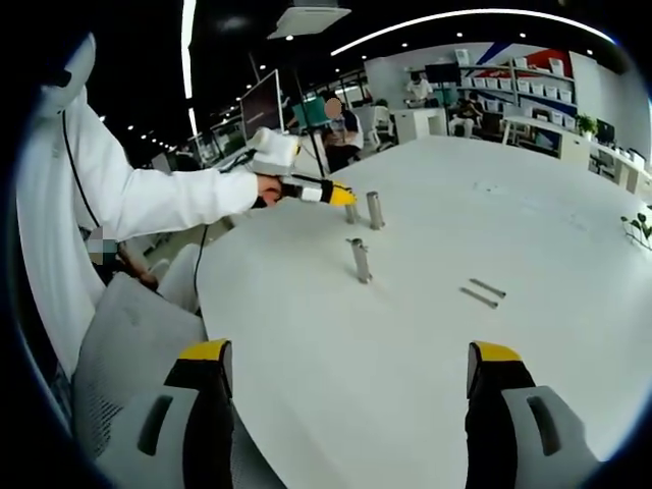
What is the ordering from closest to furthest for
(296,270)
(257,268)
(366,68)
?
1. (296,270)
2. (257,268)
3. (366,68)

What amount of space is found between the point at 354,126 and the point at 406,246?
7.346 ft

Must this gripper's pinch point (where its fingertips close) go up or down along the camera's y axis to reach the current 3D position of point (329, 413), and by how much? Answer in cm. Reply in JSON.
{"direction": "down", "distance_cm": 8.7}

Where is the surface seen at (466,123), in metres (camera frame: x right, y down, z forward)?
(2.415, -2.385, 3.070)

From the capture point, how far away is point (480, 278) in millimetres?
228

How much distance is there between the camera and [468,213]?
0.34m

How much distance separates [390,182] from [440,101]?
3848 mm

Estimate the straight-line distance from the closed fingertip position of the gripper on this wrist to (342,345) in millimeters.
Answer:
95

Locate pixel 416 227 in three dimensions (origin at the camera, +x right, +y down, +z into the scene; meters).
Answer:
(0.129, -0.036, 0.345)

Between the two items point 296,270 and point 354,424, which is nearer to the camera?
point 354,424

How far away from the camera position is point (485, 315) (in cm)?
18.8

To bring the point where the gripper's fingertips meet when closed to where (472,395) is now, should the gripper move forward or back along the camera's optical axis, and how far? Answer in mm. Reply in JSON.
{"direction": "back", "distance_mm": 61}

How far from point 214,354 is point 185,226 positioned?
0.28 meters

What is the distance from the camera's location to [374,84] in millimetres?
4360

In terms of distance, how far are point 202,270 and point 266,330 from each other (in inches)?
10.77

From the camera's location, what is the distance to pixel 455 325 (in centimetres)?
19.3

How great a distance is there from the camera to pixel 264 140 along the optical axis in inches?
10.91

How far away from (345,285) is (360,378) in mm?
128

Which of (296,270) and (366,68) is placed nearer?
(296,270)

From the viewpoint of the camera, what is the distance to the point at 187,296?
2.494 feet

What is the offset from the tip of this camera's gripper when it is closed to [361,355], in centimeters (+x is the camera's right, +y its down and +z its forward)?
(1.8, 4.5, 7.3)

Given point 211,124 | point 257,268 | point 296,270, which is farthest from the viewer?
point 211,124

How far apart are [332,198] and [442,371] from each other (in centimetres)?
29.2

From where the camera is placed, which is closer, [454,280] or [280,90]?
[454,280]

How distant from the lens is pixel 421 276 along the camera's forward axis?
0.26m

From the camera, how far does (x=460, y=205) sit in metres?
0.37

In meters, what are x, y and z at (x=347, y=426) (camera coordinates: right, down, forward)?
(0.008, 0.154, 0.141)
